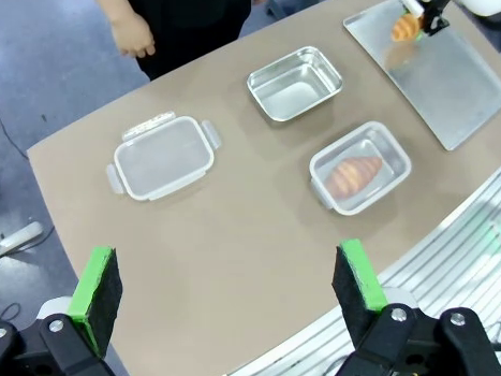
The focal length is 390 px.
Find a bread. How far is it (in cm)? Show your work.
Location: (354, 172)
Endpoints: (342, 161), (365, 187)
Size in pixels = √((365 − 342)² + (187 − 161)²) = 35 px
Real size ≈ 7.0 cm
Distance from the camera = focal length × real size ÷ size in pixels = 390 × 7.0 ÷ 35 = 78.0 cm
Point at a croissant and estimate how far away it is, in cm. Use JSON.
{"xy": [407, 27], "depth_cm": 84.4}
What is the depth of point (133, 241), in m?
0.716
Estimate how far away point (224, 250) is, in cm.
70.9
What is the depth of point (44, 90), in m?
1.854
